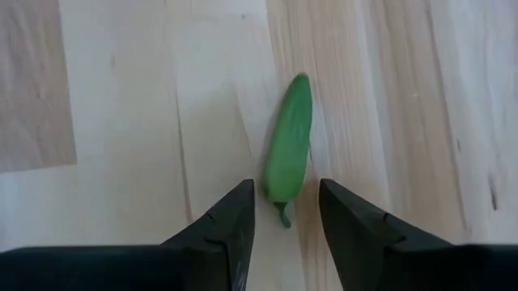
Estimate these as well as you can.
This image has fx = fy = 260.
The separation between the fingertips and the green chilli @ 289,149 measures 1.8 cm.
